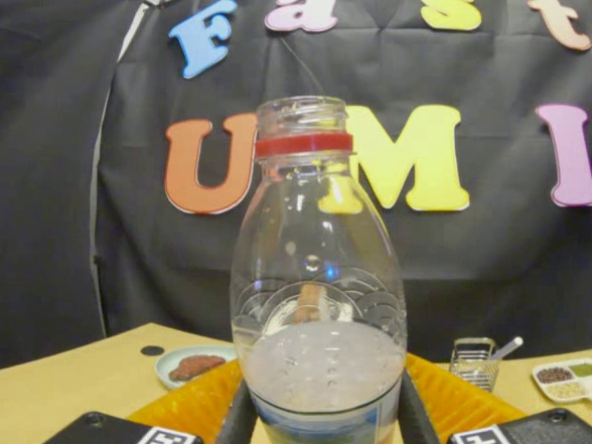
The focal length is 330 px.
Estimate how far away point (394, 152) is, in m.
0.738
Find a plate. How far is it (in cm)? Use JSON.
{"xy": [223, 350], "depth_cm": 64.3}
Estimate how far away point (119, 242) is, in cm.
93.9
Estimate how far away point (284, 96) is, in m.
0.829
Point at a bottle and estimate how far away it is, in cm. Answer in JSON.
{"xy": [317, 287], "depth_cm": 9.1}
